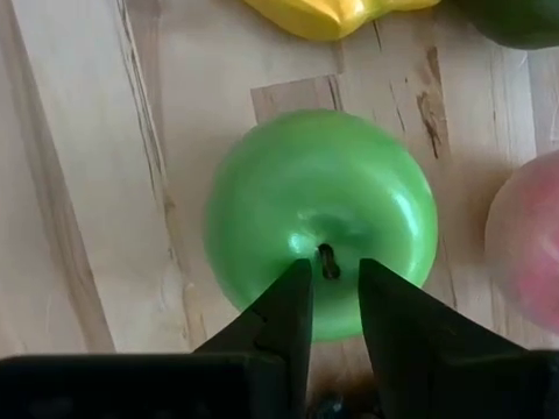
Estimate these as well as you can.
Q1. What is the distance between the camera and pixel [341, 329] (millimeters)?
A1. 111 millimeters

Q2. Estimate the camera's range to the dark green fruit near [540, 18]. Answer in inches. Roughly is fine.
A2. 5 inches

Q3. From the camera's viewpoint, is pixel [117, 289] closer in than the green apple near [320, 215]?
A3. no

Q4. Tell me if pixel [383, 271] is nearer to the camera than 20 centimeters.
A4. yes

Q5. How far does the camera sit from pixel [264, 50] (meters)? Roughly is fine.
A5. 0.16 meters

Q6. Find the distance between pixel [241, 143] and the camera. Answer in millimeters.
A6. 116 millimeters

